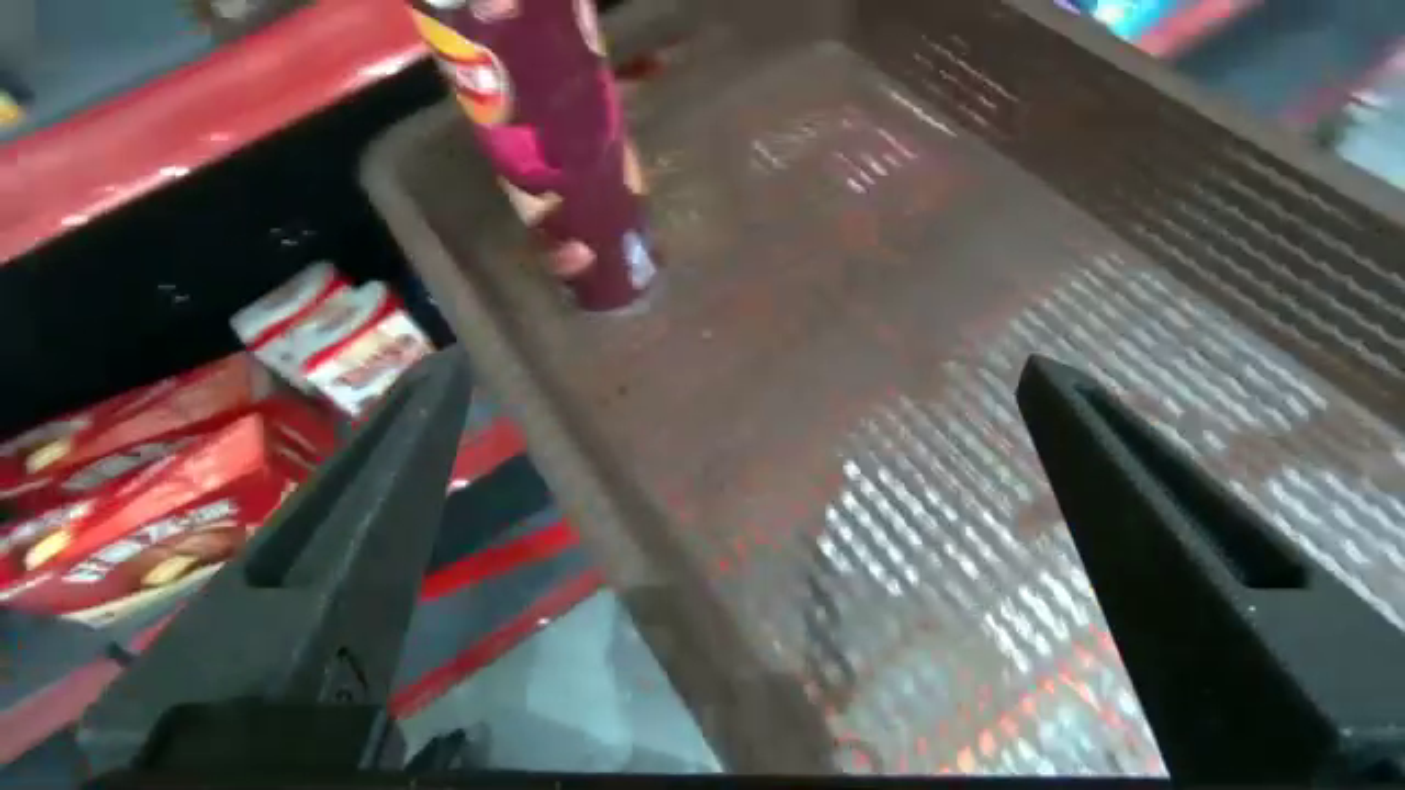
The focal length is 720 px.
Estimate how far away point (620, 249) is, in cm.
38.2
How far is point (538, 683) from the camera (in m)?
1.044
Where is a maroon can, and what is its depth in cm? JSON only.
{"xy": [519, 47], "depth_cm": 27.1}
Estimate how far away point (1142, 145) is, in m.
0.379
